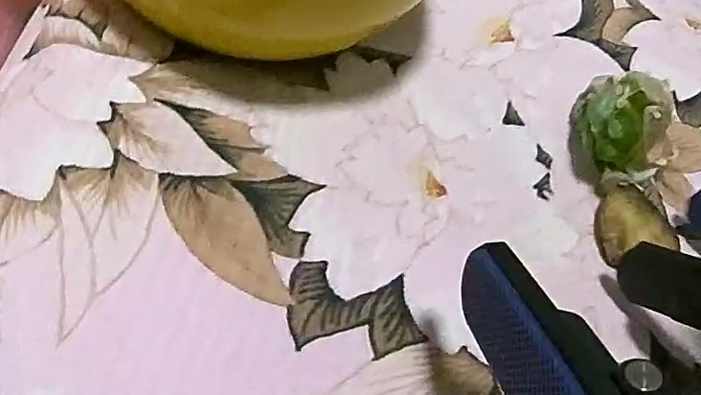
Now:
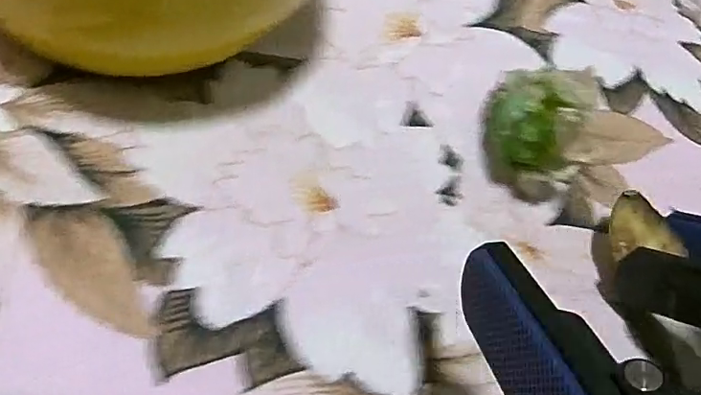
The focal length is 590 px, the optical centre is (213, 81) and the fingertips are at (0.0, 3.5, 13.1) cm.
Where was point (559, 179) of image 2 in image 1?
[638, 181]
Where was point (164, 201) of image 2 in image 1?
[293, 178]
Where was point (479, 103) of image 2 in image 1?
[570, 105]
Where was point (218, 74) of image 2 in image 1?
[335, 64]
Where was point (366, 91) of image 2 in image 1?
[468, 89]
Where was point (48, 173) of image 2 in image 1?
[180, 144]
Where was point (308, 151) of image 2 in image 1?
[419, 141]
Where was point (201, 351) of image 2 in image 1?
[333, 320]
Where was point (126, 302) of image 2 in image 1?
[263, 271]
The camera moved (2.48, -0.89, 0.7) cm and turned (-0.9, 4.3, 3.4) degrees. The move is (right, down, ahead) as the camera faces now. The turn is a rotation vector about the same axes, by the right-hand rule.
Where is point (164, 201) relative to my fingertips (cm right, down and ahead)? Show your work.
Match in image 1: (293, 178)
Lens distortion: small
With the camera's turn undone = (293, 178) rotated by (0.9, -4.3, -3.4) degrees = (253, 164)
Parallax in x = 253 - 164 = 89 px
Pixels from centre = 253 - 213 = 40 px
Depth = (focal length * move right - pixels from centre * move ahead) / parallax = (590 * 2.48 - 40 * 0.7) / 89 = (1463.2 - 28) / 89 = 1435.2 / 89 = 16.1 cm
Right of the camera = (x - centre x) * depth / focal length = (164 - 213) * 16.1 / 590 = -1.3 cm
Down from the camera = (y - centre y) * depth / focal length = (201 - 81) * 16.1 / 590 = 3.3 cm
From the fingertips = (right, down, depth) - fingertips = (-1.3, 3.3, 16.1) - (0.0, 3.5, 13.1) = (-1.3, -0.2, 3.0) cm
If I closed now, would that point be between the fingertips? no
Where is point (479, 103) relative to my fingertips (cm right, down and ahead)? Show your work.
Match in image 1: (570, 105)
Lens distortion: too large to triangulate
Depth: about 20.3 cm
Right of the camera: about 9.9 cm
Down from the camera: about 0.8 cm
From the fingertips = (right, down, depth) - fingertips = (9.9, 0.8, 20.3) - (0.0, 3.5, 13.1) = (9.9, -2.7, 7.2) cm
If I closed now, would that point be between the fingertips? no
